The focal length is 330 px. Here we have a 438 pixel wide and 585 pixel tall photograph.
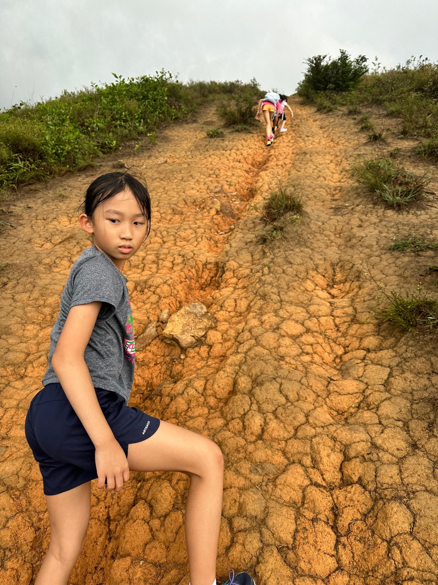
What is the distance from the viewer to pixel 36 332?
276cm

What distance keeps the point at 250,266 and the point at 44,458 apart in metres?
2.50

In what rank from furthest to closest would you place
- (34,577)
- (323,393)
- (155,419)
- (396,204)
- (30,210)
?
(30,210) → (396,204) → (323,393) → (34,577) → (155,419)

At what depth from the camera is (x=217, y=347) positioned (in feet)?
8.47

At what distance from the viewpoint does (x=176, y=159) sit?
633cm

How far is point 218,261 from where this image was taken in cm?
350

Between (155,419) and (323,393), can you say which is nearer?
(155,419)

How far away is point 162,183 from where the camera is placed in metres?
5.31

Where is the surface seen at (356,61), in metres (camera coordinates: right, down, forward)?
(4.26, -7.17, 10.23)

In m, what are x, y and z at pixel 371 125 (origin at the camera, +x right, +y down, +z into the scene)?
(2.95, -3.22, 6.37)

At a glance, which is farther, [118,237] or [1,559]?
[1,559]

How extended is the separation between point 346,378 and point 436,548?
0.93m

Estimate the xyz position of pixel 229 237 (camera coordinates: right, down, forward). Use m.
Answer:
(0.13, -0.66, 3.96)

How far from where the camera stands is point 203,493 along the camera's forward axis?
1.17m

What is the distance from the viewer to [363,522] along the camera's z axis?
145 cm

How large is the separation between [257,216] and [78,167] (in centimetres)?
350

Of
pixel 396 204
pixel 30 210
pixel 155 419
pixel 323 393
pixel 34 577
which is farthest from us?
pixel 30 210

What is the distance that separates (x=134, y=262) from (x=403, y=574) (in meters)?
3.16

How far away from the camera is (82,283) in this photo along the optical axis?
1061 mm

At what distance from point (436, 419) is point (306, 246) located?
2043mm

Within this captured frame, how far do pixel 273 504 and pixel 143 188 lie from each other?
1.56 m

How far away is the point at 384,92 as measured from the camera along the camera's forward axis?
830 centimetres
